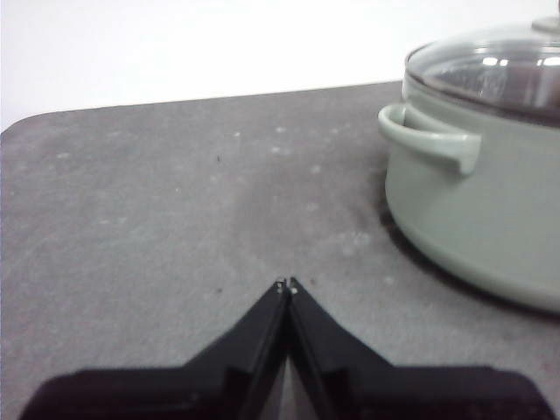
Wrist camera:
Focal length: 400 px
To center on the steamer at pixel 490,193, the arm must translate right.
Along the tool axis, the steamer at pixel 490,193 sits beyond the tool tip by 0.113 m.
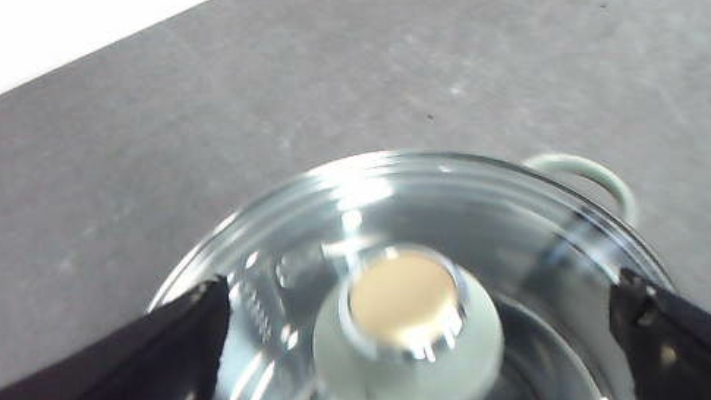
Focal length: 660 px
Along the tool axis, the knob at pixel 405,320 sits beyond the tool tip by 0.080 m.
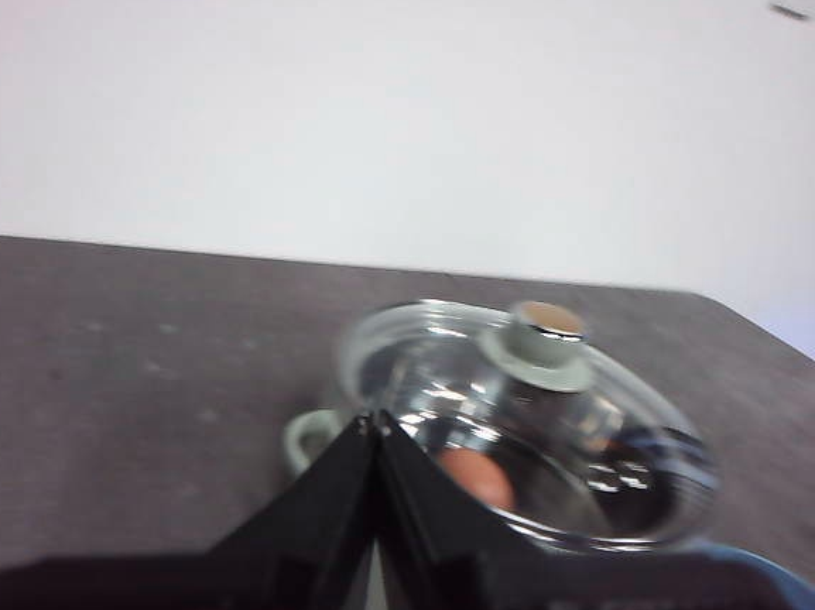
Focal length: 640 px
Along the tool axis, the brown egg at pixel 479,477 sits beyond the tool tip by 0.231 m.
